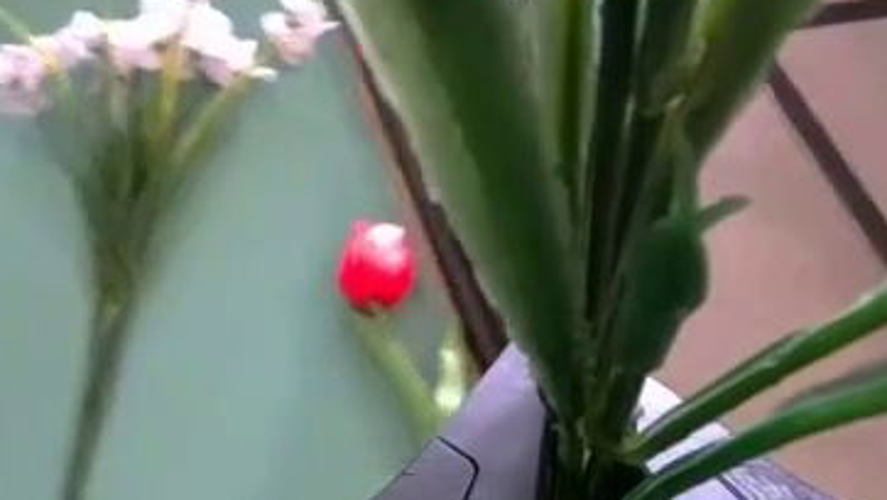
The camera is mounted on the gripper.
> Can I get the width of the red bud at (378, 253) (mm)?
36 mm
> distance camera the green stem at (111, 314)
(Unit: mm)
381 mm
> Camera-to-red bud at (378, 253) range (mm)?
392 mm
